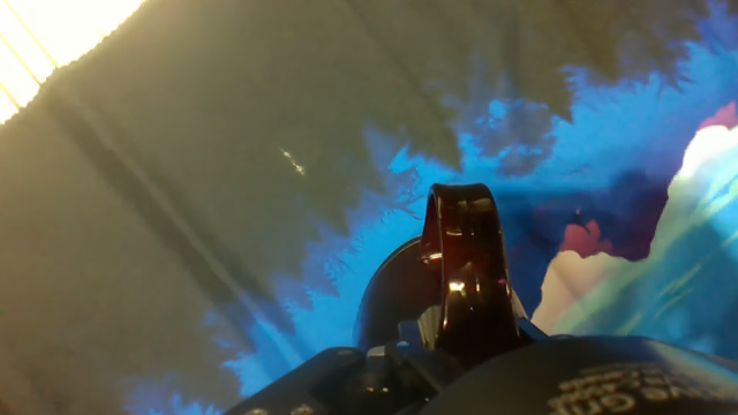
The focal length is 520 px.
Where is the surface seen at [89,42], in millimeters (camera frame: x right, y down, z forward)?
(-227, -133, 414)

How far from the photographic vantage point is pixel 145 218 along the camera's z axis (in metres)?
0.425

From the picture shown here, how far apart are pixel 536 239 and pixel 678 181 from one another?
12.4 cm

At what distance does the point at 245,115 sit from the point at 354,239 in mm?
134

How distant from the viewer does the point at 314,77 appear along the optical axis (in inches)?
16.54

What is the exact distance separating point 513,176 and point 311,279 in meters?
0.186

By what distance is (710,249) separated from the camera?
17.06 inches

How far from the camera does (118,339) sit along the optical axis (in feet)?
1.420

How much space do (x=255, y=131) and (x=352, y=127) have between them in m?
0.079

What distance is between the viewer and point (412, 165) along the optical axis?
426 millimetres

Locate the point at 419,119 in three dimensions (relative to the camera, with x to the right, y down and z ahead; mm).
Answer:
(35, -73, 423)

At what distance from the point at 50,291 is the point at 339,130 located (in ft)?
0.890

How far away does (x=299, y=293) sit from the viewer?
1.419 ft

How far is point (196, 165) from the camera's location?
423 mm

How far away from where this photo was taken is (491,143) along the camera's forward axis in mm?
425

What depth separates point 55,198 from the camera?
42.3 centimetres

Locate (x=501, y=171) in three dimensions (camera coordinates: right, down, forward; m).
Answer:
(0.102, -0.032, 0.426)

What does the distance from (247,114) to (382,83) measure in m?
0.112
